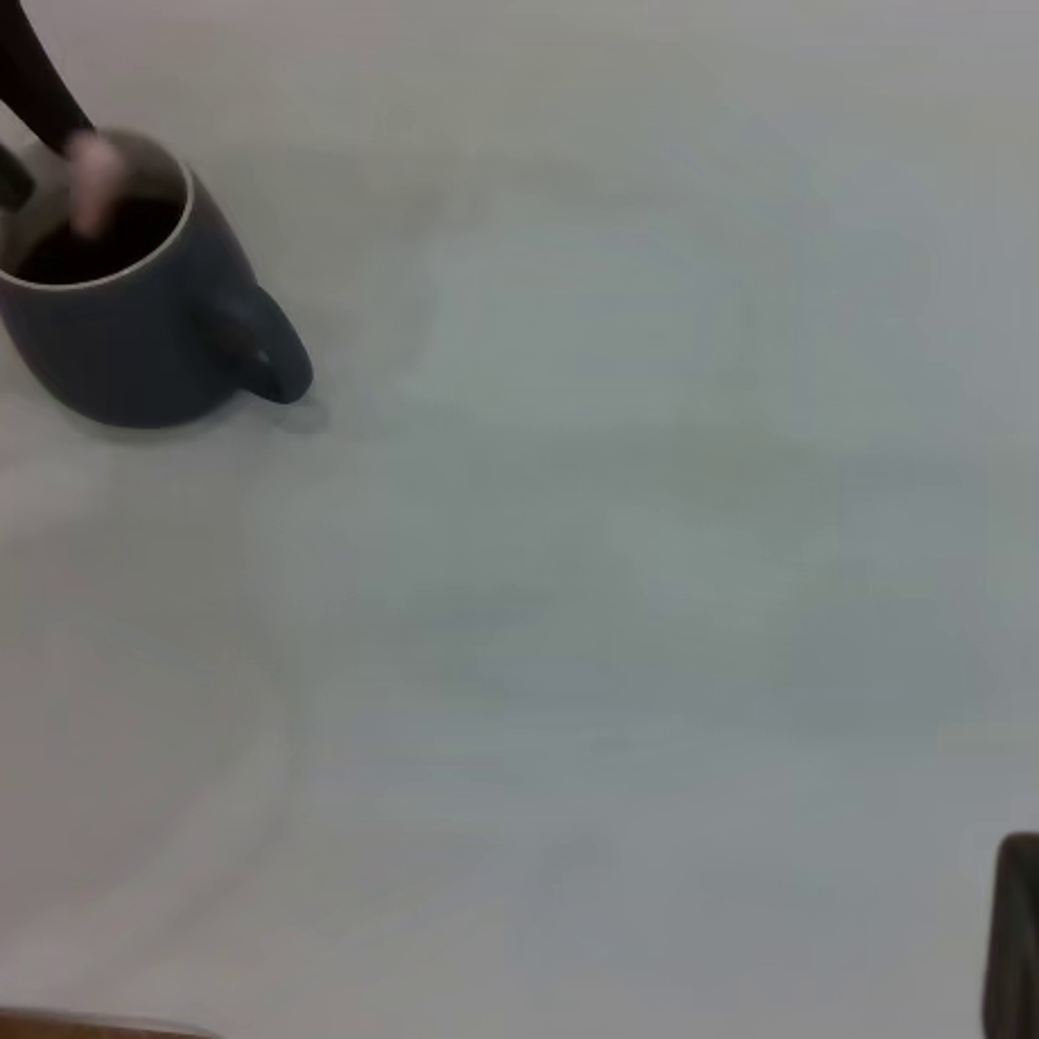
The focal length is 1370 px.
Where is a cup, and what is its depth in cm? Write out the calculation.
Position in the image: (143, 344)
Edge pixels: (26, 359), (231, 231)
Apparent size = sqrt((231 - 26)^2 + (359 - 231)^2) = 242 px
Physical size: about 9.4 cm
Distance = focal length * physical size / apparent size = 1370 * 9.4 / 242 = 53.2 cm
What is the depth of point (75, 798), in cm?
49.8
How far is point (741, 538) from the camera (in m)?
0.55
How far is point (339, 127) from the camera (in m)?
0.66
